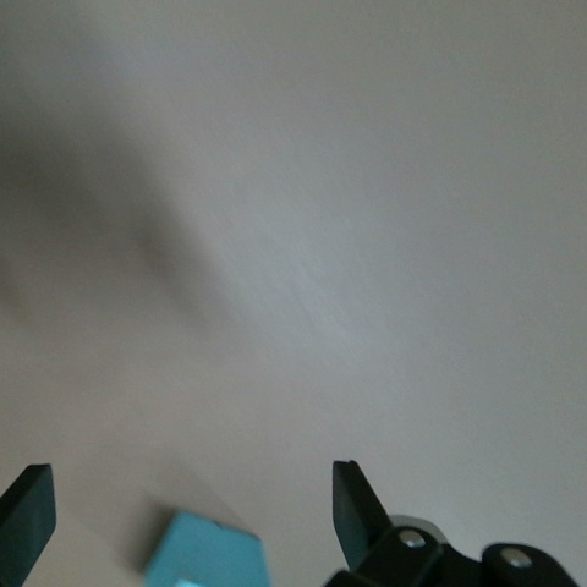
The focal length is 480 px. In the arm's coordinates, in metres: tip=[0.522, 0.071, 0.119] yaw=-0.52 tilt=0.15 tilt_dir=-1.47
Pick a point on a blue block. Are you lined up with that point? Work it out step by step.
Blue block: pixel (202, 553)
Where the gripper would land: (186, 346)
Gap right in the picture ≈ 0.005 m
Gap up in the picture ≈ -0.121 m
Picture right, in the arm's axes = (cos(yaw), sin(yaw)) = (cos(-0.52), sin(-0.52)) = (0.868, -0.497)
Picture up, in the arm's axes = (-sin(yaw), cos(yaw)) = (0.497, 0.868)
Move = gap right × picture right + gap up × picture up = 0.005 × (0.868, -0.497) + (-0.121) × (0.497, 0.868) = (-0.056, -0.108) m
Goal = tip + move = (0.522, 0.071) + (-0.056, -0.108) = (0.466, -0.037) m
Distance to move = √((-0.056)² + (-0.108)²) = 0.122 m
Lined up (within 0.02 m)? 0.122 ≥ 0.02, so no
